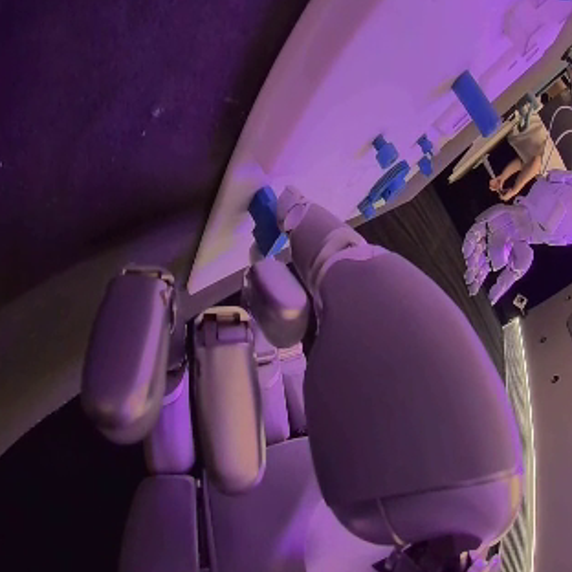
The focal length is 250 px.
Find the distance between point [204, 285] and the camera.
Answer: That's 19.6 cm.
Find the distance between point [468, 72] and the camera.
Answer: That's 10.5 cm.
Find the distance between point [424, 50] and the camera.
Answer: That's 7.3 cm.
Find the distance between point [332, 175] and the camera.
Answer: That's 14.1 cm.
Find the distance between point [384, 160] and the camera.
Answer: That's 12.6 cm.
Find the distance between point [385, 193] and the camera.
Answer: That's 27.3 cm.
